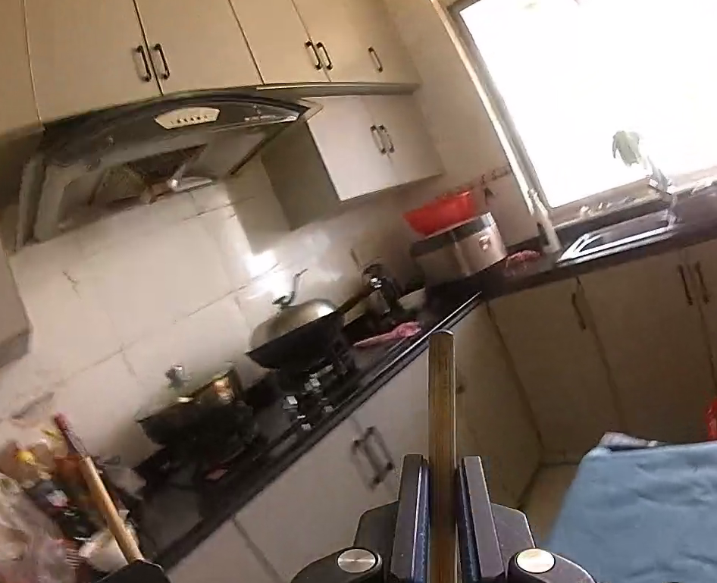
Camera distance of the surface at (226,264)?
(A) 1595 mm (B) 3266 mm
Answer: A
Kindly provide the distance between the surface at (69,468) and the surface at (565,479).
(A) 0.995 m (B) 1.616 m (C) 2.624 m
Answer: B
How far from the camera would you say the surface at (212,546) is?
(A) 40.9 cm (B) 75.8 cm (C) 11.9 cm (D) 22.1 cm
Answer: B
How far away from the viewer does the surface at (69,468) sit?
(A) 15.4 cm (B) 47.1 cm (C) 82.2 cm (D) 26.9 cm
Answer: C
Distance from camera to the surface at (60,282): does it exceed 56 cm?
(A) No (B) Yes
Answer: B
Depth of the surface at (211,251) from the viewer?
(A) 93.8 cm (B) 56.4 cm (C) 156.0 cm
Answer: C
